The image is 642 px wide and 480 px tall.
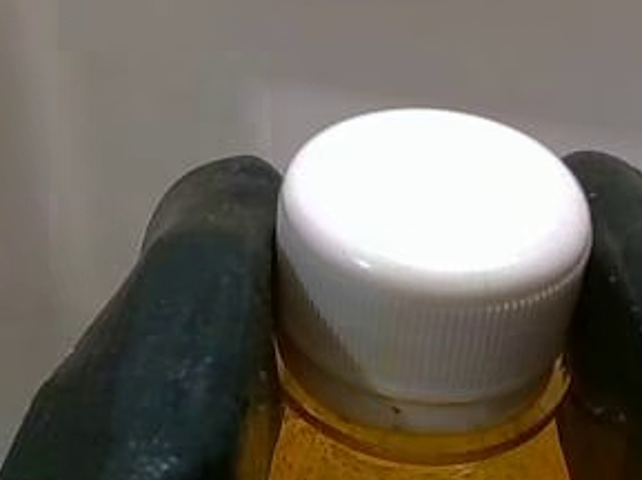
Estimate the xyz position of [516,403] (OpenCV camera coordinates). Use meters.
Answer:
(0.017, 0.014, 0.078)

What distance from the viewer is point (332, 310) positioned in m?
0.07

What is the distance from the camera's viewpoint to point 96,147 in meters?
0.27

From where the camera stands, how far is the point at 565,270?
2.89 inches

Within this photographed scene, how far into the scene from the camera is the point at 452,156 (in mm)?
82

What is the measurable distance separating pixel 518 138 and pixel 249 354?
0.03m

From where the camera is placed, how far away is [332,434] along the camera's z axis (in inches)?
3.13

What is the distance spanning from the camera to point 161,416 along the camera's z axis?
0.06 metres

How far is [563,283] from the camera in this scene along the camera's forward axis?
0.241 ft

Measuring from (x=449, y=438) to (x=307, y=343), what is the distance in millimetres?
15

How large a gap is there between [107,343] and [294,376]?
0.066 ft

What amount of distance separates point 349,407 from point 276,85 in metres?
0.18

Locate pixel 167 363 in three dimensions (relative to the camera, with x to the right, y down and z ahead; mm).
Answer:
(-10, 8, 62)

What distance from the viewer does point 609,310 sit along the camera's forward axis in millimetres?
73

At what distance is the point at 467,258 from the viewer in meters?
0.07

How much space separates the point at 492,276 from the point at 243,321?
0.063 ft

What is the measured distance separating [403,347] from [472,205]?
1.4cm

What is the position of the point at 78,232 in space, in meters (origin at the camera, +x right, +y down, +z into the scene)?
(-0.075, -0.003, 0.283)
